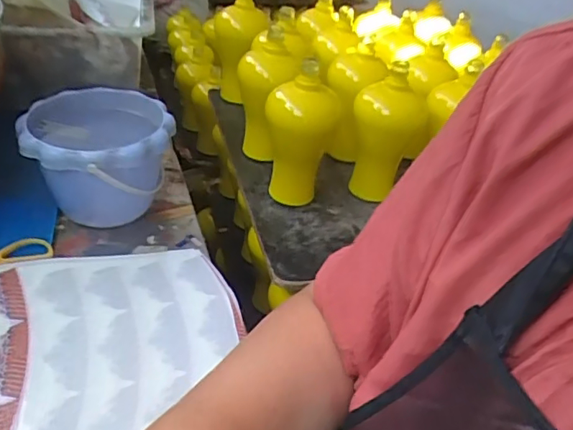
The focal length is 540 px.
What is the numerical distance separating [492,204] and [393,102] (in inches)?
21.23

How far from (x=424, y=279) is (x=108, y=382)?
0.298m

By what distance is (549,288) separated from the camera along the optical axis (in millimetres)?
216

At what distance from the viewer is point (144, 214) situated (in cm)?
63.4

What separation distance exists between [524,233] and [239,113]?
924 millimetres

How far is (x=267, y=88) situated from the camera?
785mm

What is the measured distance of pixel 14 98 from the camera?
2.580 feet

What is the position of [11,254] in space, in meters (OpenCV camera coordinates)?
(-0.278, 0.040, 0.543)

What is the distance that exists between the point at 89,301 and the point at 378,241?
318 millimetres

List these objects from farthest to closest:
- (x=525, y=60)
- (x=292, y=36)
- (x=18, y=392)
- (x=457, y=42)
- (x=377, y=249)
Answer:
(x=457, y=42) > (x=292, y=36) > (x=18, y=392) > (x=377, y=249) > (x=525, y=60)

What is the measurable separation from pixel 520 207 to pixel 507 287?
0.116 ft

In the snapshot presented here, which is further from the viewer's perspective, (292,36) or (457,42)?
(457,42)

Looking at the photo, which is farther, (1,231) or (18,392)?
(1,231)

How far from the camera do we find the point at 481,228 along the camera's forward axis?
249 mm

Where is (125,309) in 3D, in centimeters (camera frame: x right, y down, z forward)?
(-15.4, 9.0, 51.2)

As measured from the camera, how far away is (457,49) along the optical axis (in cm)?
97.1

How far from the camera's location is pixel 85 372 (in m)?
0.451

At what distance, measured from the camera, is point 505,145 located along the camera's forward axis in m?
0.237

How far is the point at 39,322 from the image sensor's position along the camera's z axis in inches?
19.35

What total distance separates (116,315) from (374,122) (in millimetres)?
447

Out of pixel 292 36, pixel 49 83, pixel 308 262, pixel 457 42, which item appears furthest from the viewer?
pixel 457 42

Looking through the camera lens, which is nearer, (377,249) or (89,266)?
(377,249)

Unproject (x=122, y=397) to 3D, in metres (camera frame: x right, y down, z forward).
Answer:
(-0.133, 0.148, 0.435)
